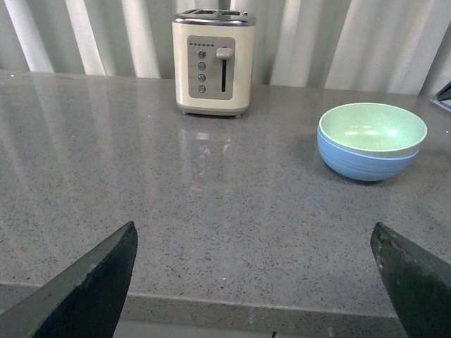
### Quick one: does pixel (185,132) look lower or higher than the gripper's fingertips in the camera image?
Higher

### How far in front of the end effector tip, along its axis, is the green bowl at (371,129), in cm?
Approximately 34.9 centimetres

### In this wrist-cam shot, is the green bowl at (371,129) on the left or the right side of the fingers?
Right

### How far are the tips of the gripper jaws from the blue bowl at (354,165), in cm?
Approximately 31.7 centimetres

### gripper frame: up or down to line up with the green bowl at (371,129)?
Down

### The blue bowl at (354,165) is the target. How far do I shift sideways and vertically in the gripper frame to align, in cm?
16.3 centimetres right / 10.8 centimetres down

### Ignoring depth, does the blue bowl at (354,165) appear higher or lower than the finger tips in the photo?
Higher

